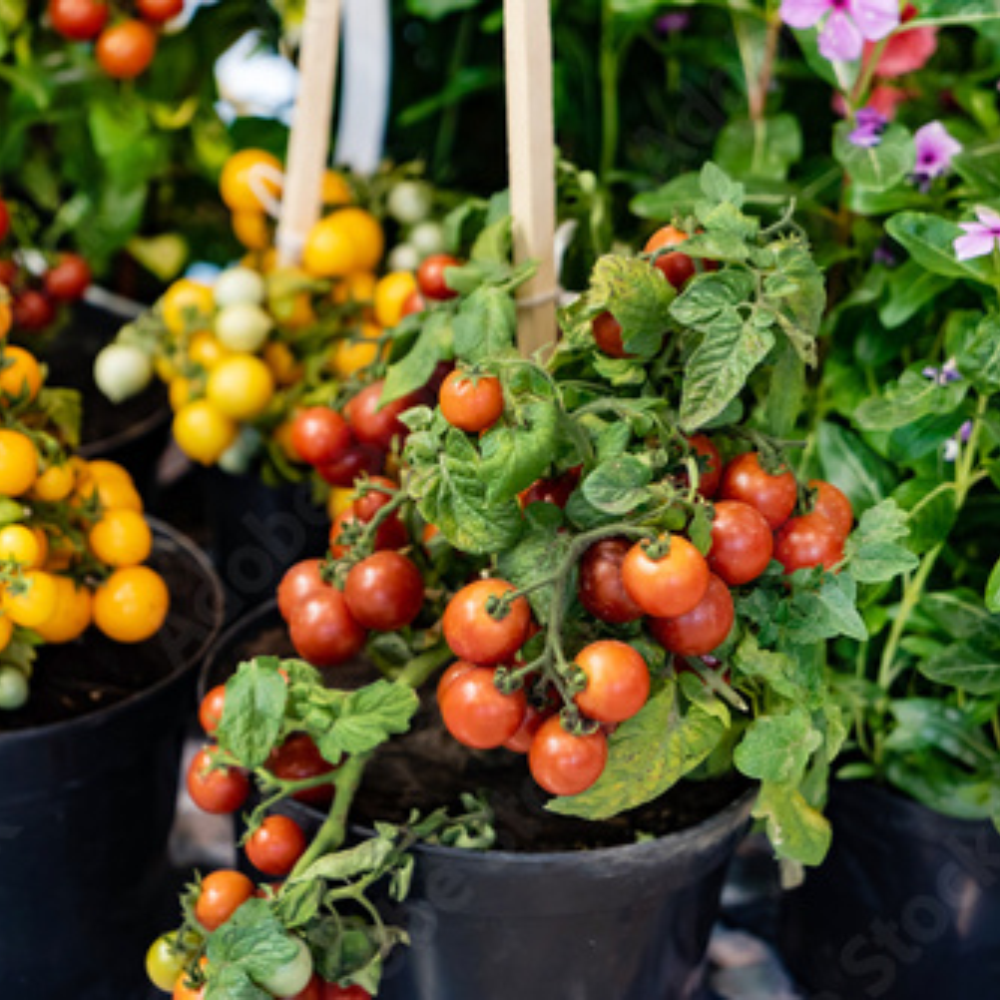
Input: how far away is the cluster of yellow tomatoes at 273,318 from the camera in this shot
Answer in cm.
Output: Somewhere near 94.5 centimetres.
